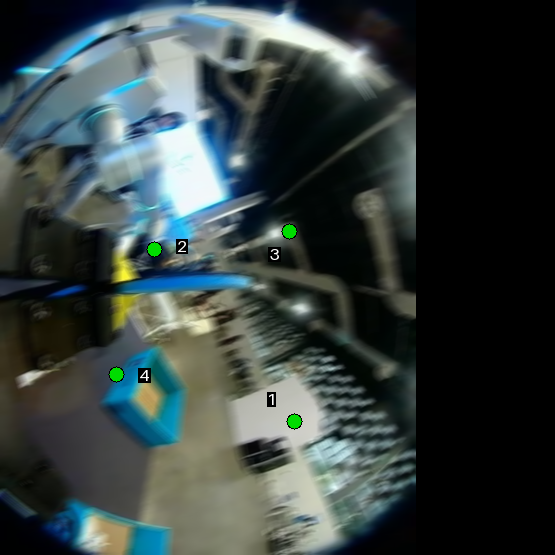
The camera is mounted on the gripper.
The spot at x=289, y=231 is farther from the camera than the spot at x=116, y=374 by 4.84 metres.
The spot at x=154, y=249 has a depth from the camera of 2.76 metres.
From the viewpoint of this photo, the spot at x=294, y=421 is 3.89 metres away.
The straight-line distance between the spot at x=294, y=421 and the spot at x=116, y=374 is 5.72 metres.
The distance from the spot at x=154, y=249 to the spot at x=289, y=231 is 4.77 metres.
